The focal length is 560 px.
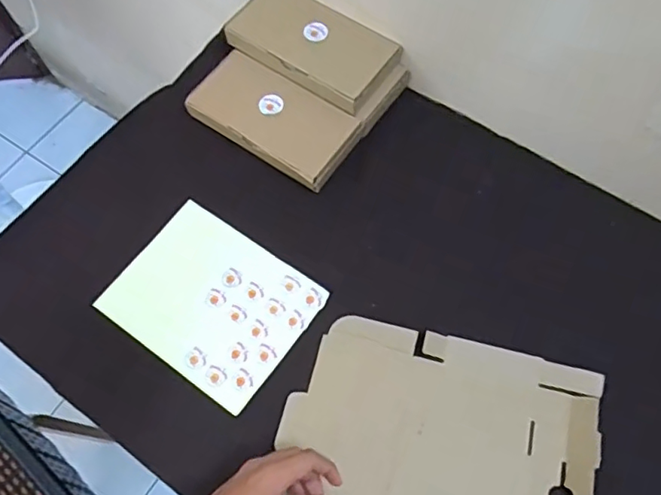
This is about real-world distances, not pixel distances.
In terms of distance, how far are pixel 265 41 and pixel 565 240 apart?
0.49 metres

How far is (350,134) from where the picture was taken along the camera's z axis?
68.6cm

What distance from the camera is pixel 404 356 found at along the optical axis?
1.950ft

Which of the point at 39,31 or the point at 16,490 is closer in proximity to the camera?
the point at 16,490

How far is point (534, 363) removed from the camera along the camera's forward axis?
1.930ft

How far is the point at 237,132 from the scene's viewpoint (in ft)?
2.25

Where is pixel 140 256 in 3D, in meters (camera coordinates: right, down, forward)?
(-0.221, 0.011, 0.653)

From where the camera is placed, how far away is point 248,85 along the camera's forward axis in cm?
70.6

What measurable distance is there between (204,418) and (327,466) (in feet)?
0.50

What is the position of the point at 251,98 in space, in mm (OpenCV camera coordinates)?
(-98, -184, 698)

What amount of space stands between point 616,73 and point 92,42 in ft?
4.13

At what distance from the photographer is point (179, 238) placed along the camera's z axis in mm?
664

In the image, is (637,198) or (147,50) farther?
(147,50)

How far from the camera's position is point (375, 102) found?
27.60 inches

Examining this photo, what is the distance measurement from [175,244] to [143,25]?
997 millimetres

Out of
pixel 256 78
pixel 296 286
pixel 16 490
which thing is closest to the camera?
pixel 296 286

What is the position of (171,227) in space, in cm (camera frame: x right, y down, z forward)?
(-18.9, -2.4, 66.8)

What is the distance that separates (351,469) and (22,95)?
64.12 inches

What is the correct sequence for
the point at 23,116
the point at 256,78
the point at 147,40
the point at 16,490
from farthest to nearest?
the point at 23,116 > the point at 147,40 > the point at 16,490 > the point at 256,78

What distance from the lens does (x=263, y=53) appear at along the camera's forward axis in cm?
69.4

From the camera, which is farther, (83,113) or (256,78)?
(83,113)

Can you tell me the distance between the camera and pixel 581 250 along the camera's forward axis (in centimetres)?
79.6

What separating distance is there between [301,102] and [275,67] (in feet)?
0.18
